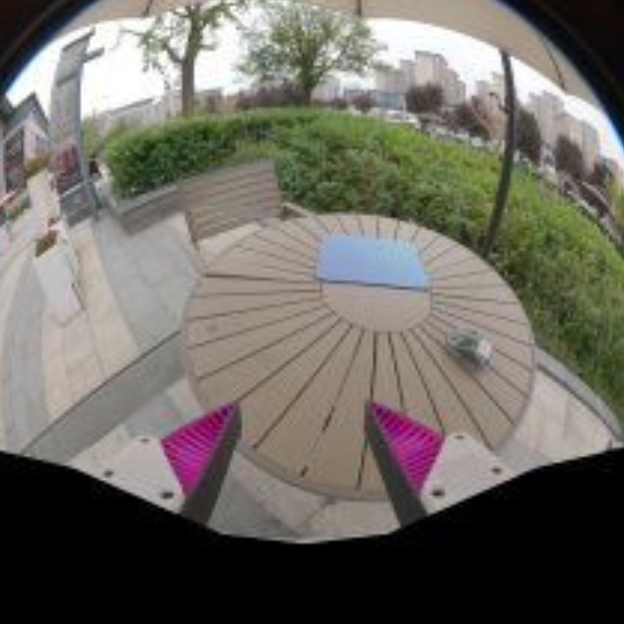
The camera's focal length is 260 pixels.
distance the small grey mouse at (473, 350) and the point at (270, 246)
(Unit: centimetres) I get 54.4 cm.
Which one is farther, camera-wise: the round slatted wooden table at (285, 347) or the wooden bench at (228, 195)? The wooden bench is deeper.
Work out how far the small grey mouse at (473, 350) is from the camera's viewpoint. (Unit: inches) Its depth is about 15.5 in.
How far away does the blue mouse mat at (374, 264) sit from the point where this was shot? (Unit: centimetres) Roughly 62.0 cm.
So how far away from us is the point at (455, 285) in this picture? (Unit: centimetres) Approximately 57.2 cm.
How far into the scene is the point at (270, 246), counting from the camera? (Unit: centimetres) Approximately 67.6 cm.
